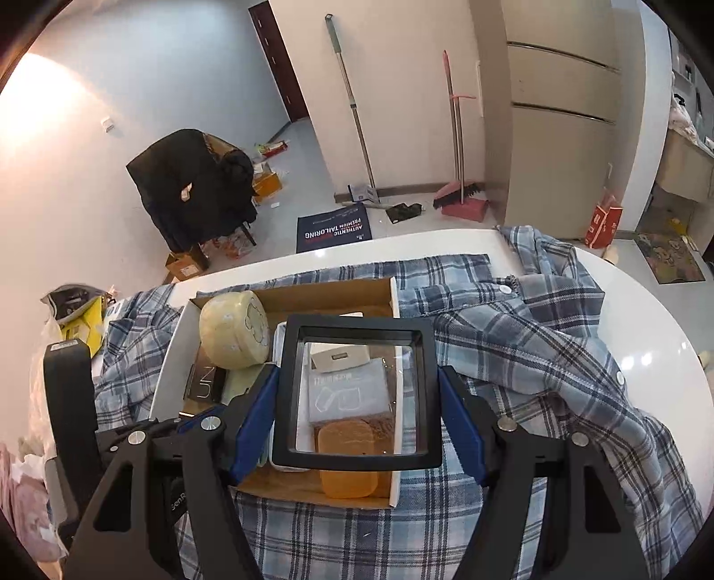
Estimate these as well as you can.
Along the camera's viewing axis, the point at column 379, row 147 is 136.4 centimetres out.
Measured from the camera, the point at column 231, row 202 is 126.2 centimetres away.
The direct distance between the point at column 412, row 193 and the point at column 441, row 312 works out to 153.1 centimetres.
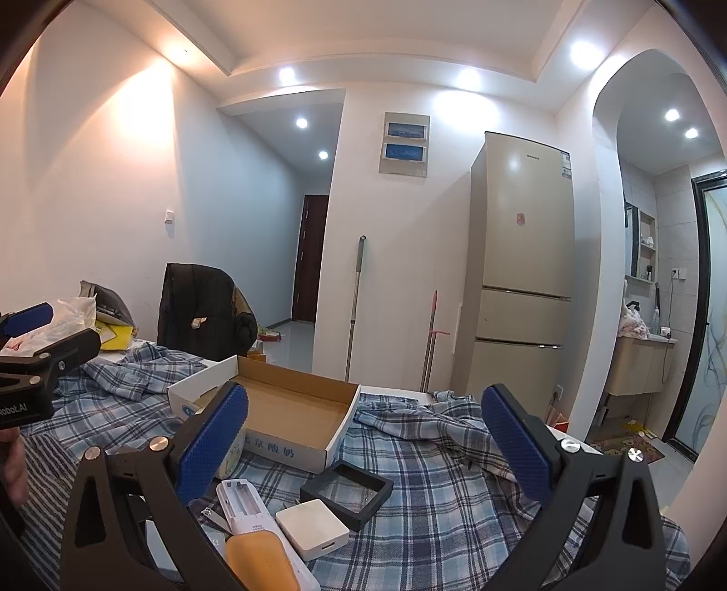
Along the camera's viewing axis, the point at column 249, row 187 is 285.4 centimetres out.
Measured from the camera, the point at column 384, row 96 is 167.4 centimetres away.
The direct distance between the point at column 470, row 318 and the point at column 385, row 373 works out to 69.6 centimetres.
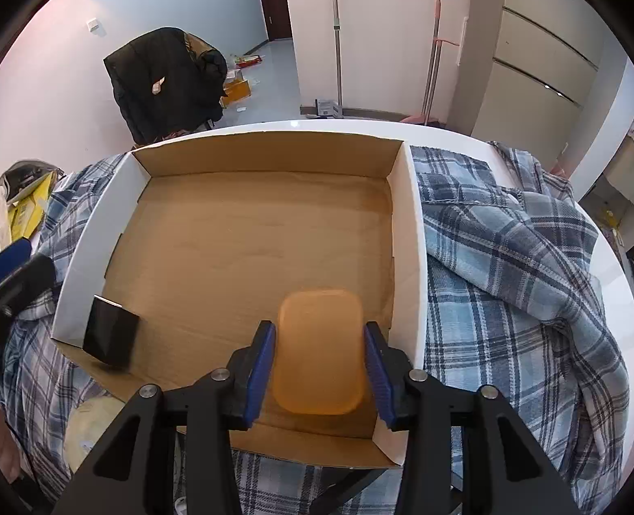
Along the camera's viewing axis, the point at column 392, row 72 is 107.7 centimetres out.
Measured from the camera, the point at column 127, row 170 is 17.2 centimetres away.
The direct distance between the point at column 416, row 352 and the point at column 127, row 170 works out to 26.1 centimetres.
